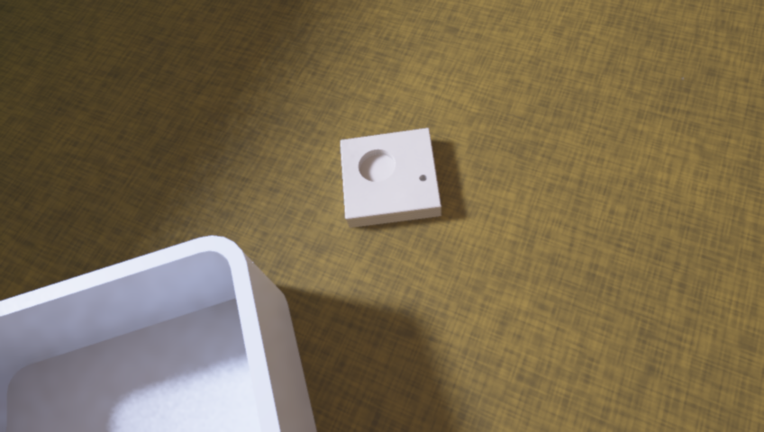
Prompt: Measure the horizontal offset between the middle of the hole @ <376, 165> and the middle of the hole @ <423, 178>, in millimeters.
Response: 32

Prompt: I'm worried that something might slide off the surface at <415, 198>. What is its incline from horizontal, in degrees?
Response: 0

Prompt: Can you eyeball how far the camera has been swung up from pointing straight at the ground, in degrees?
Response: 26

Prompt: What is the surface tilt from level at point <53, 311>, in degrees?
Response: 90

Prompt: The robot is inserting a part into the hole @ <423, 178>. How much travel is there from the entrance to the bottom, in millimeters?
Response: 5

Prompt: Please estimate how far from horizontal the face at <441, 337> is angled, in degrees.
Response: 0

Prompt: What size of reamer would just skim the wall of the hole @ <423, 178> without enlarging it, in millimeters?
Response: 5

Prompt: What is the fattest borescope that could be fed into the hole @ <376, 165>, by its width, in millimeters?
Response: 25

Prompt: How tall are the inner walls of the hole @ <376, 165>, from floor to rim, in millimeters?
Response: 7

